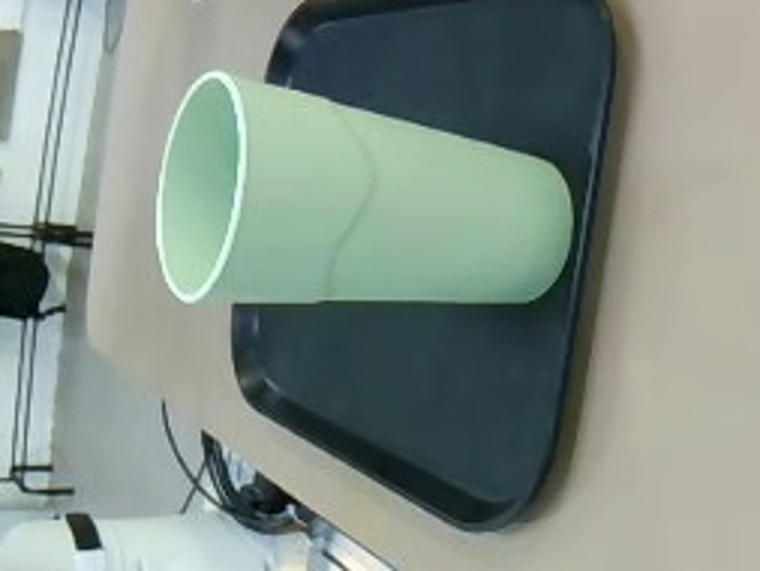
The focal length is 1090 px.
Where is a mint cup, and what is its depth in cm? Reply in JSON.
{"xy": [298, 196], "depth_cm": 37.7}
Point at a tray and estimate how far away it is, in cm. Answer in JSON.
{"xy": [434, 398], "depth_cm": 54.8}
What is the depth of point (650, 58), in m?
0.43
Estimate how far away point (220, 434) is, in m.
0.77
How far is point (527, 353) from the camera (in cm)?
48.8
